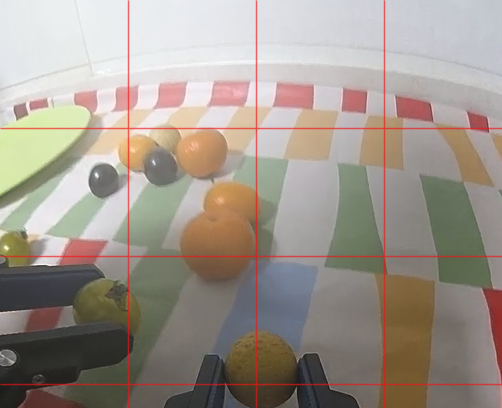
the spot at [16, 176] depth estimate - 319 mm.
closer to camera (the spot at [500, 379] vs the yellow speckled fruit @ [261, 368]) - The yellow speckled fruit @ [261, 368].
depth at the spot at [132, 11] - 385 mm.
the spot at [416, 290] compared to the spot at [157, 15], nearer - The spot at [416, 290].
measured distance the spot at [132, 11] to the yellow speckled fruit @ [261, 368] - 436 mm.
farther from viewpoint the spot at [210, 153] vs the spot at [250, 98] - The spot at [250, 98].
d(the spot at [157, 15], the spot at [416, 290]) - 403 mm.
